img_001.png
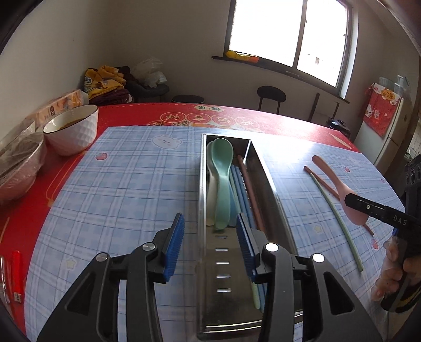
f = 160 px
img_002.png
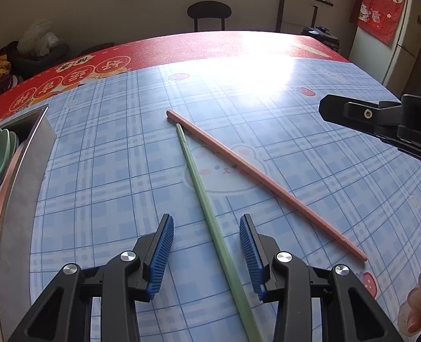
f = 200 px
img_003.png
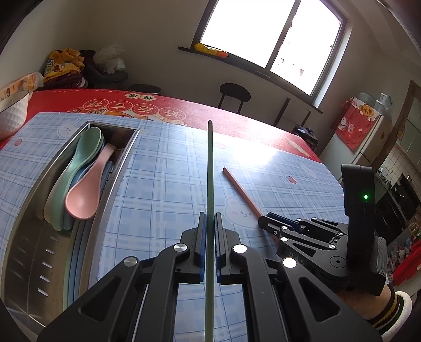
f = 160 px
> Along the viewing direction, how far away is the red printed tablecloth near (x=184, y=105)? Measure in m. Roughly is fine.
0.46 m
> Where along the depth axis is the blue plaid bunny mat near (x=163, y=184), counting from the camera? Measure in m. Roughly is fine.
0.21 m
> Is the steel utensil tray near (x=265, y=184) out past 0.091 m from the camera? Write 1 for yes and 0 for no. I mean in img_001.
1
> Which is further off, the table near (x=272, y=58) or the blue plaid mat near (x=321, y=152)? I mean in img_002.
the table
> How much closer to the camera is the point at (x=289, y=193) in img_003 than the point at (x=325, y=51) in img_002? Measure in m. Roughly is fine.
0.12 m
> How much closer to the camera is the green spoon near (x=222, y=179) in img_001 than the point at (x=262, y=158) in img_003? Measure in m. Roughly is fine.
0.15 m
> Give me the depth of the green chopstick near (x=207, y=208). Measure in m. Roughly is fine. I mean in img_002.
0.13 m
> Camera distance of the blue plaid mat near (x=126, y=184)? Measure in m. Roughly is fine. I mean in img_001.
0.22 m
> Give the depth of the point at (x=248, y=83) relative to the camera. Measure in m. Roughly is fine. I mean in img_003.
1.13 m
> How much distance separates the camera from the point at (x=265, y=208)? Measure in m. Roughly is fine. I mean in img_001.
0.20 m
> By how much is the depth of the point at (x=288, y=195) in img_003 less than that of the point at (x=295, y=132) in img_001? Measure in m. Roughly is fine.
0.17 m
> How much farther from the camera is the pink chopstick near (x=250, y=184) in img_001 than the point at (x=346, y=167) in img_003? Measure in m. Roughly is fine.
0.16 m
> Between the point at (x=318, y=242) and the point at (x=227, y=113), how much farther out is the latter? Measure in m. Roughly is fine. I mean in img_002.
0.08 m
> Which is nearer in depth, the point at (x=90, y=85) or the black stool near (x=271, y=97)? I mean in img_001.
the point at (x=90, y=85)
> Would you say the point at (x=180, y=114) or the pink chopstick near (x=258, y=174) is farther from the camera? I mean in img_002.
the point at (x=180, y=114)
